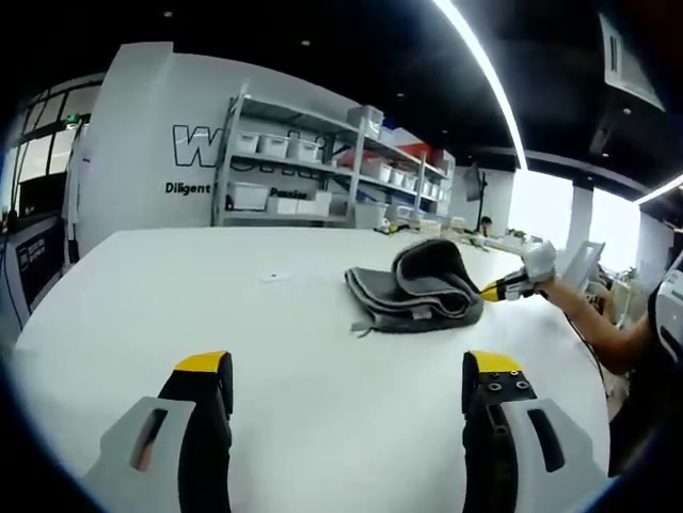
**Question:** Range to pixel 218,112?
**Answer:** Roughly 1.89 metres.

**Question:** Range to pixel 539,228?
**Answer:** Roughly 4.24 metres.

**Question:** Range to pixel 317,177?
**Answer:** Roughly 3.06 metres.

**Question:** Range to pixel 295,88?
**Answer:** Roughly 2.40 metres.

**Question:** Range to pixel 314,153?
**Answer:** Roughly 2.33 metres.

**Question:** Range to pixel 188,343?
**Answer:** Roughly 0.18 metres.

